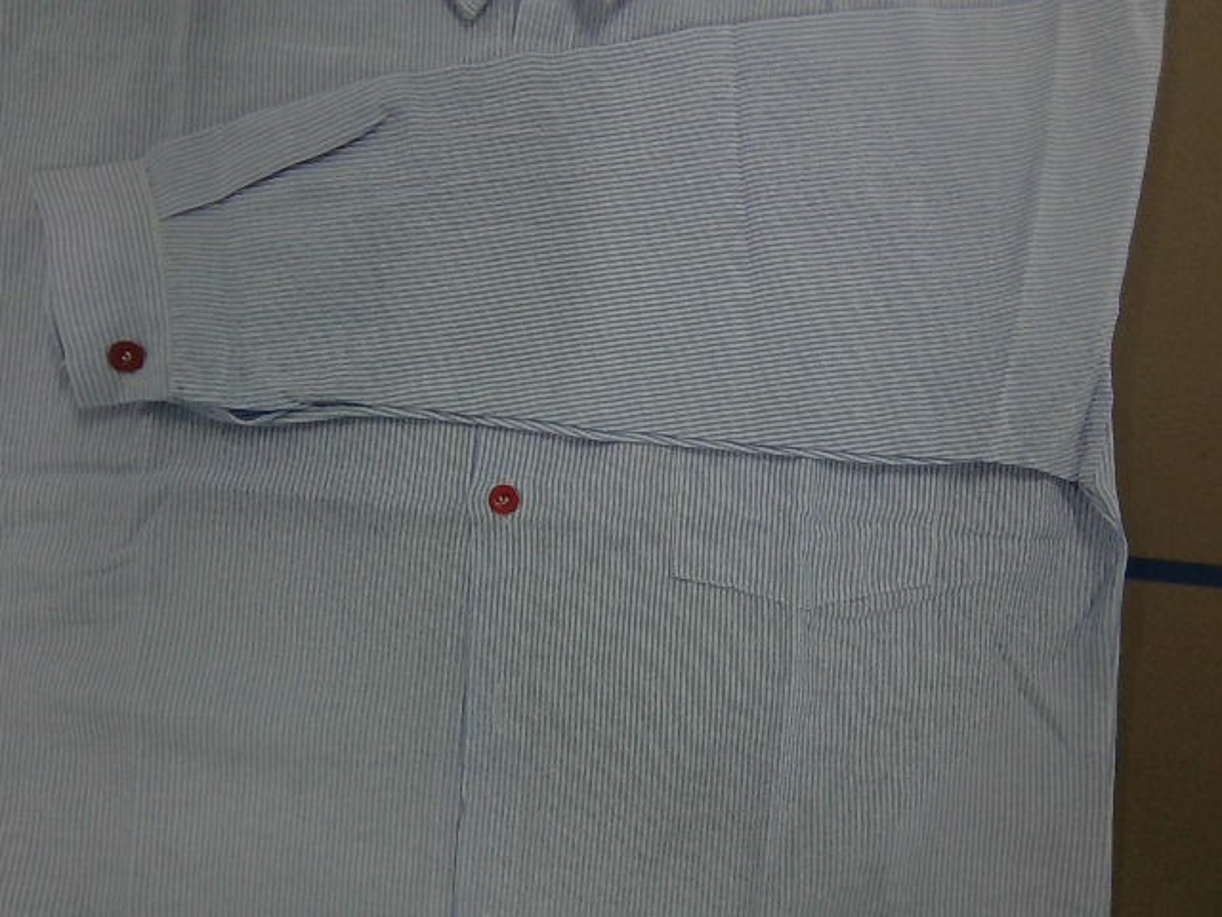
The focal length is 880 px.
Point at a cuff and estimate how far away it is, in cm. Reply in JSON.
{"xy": [104, 295], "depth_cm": 36.8}
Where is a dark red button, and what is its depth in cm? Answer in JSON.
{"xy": [125, 354], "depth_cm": 36.7}
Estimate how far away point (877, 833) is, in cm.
37.1
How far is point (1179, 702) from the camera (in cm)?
38.0
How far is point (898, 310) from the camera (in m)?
0.377
